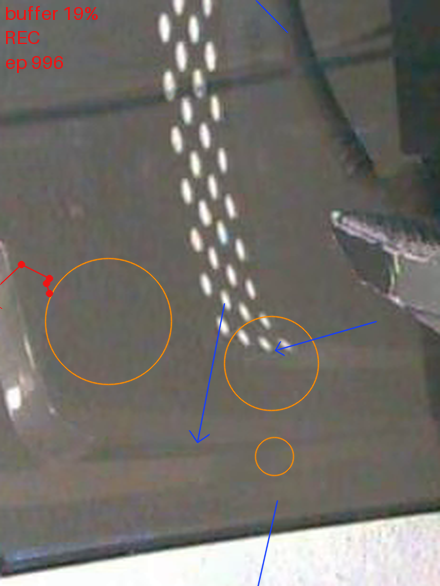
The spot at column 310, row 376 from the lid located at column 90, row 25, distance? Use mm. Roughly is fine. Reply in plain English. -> Just about 174 mm.
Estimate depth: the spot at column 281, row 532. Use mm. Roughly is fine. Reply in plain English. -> Close to 335 mm.
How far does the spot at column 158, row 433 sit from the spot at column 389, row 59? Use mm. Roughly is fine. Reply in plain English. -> 190 mm
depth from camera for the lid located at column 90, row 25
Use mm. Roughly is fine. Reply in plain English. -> 305 mm.
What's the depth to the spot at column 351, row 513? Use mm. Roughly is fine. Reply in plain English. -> 338 mm, roughly.
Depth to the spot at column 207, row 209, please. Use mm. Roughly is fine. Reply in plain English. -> That's 324 mm.
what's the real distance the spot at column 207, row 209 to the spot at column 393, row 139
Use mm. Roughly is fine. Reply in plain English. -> roughly 90 mm
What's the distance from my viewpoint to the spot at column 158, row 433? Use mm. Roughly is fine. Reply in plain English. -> Its depth is about 330 mm.
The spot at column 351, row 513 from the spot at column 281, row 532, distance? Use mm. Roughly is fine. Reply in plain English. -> I get 31 mm.
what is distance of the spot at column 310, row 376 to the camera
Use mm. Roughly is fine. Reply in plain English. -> 338 mm, roughly.
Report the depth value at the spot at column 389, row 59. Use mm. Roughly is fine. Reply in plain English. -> Roughly 332 mm.
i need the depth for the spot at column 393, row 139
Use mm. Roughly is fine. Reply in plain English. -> 337 mm, roughly.
